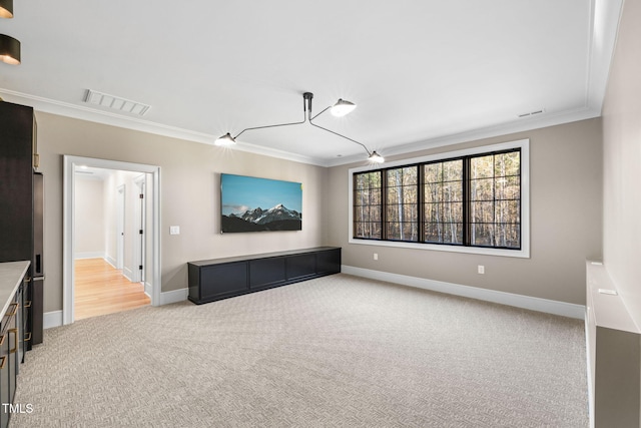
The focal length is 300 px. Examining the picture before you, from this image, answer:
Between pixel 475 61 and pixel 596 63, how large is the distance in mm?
1029

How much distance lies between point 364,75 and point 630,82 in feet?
6.05

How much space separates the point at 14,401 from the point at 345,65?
11.7ft

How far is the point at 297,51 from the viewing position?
2430 mm

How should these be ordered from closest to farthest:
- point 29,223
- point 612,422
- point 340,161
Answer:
point 612,422 < point 29,223 < point 340,161

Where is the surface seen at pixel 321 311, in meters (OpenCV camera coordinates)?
(0.01, 1.32, 4.09)

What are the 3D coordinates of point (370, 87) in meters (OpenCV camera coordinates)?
(0.51, -1.30, 3.09)

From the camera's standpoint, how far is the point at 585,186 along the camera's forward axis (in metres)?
3.72

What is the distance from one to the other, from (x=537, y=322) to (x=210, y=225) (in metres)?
4.79

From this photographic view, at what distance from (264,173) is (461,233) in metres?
3.64

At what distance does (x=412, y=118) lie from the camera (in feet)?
13.3

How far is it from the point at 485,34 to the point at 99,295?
6.14 m

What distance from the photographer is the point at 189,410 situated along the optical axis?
2029 millimetres

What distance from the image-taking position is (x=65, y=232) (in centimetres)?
360

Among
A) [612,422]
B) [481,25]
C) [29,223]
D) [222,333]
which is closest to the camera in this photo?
[612,422]

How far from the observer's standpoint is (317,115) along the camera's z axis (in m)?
3.71

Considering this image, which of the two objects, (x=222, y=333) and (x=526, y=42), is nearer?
(x=526, y=42)

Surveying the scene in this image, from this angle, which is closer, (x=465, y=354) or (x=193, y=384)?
(x=193, y=384)

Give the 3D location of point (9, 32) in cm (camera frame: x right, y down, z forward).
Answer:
(-225, -131, 217)

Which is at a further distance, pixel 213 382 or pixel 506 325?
pixel 506 325

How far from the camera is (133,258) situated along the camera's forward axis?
19.4ft

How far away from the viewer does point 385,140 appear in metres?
5.17

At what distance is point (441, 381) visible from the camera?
238 cm
